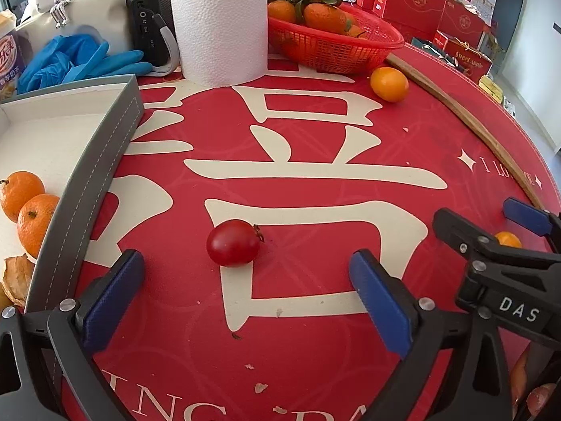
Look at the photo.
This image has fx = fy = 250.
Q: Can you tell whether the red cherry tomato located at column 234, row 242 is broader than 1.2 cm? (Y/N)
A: Y
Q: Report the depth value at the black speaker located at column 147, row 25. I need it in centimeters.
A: 18.7 cm
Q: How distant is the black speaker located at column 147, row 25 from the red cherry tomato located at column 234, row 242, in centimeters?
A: 21.5 cm
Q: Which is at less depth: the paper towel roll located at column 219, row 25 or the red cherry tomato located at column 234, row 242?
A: the red cherry tomato
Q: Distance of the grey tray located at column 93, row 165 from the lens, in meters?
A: 0.116 m
